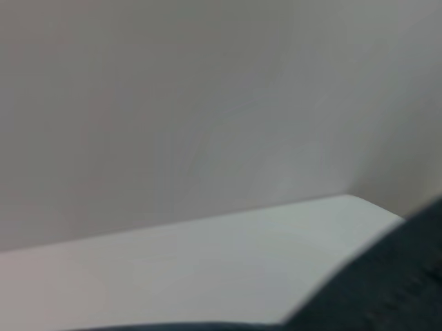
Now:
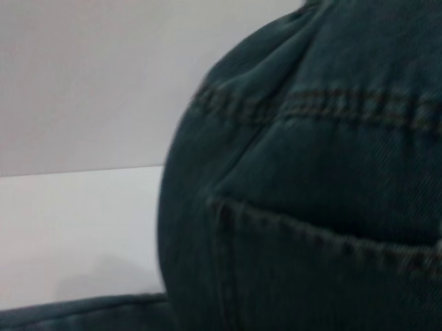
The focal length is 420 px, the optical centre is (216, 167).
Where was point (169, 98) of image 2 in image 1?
[306, 140]
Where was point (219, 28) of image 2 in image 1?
[353, 71]
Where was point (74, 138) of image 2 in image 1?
[231, 185]
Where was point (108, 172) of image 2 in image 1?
[254, 212]
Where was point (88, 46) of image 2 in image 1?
[250, 106]
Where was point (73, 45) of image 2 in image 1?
[239, 108]
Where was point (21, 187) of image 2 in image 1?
[195, 232]
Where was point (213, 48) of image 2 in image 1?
[347, 90]
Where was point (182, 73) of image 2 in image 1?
[319, 116]
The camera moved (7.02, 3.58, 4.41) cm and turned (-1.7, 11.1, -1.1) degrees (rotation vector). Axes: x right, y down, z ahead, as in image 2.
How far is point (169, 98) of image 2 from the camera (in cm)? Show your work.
Same point in image 1: (306, 140)
Lens distortion: small
With the camera's turn undone = (306, 140) rotated by (1.7, -11.1, 1.1) degrees = (224, 129)
Shift in x = 224 - 169 = 55 px
Pixels from centre = 224 - 216 = 8 px
Depth = (focal length · move right - pixels from centre · move ahead) / shift = (420 · 7.02 - 8 · 4.41) / 55 = (2948.4 - 35.28) / 55 = 2913.12 / 55 = 53.0 cm
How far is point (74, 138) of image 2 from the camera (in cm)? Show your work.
Same point in image 1: (231, 185)
Lens distortion: small
With the camera's turn undone = (231, 185) rotated by (1.7, -11.1, 1.1) degrees = (149, 172)
Shift in x = 149 - 74 = 75 px
Pixels from centre = 149 - 216 = -67 px
Depth = (focal length · move right - pixels from centre · move ahead) / shift = (420 · 7.02 - (-67) · 4.41) / 75 = (2948.4 - (-295.47)) / 75 = 3243.87 / 75 = 43.3 cm
